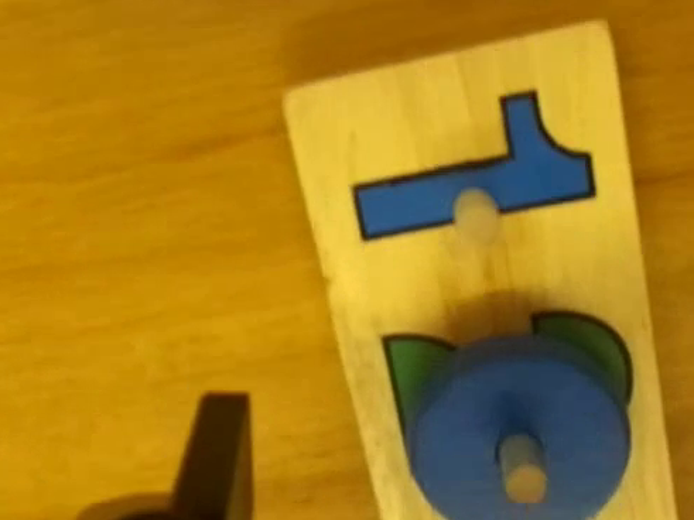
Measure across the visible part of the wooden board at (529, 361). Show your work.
True size: about 5.6 cm
Opposite edges: (350, 397), (654, 336)
Apparent size = sqrt((654 - 350)^2 + (397 - 336)^2) = 310 px
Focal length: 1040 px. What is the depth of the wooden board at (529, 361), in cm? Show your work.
Distance from the camera = focal length * true size / apparent size = 1040 * 5.6 / 310 = 18.8 cm
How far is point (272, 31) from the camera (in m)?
0.177
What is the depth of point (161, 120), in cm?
18.3
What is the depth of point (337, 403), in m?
0.199
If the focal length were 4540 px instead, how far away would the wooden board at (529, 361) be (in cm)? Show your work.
Distance from the camera = focal length * true size / apparent size = 4540 * 5.6 / 310 = 82.0 cm
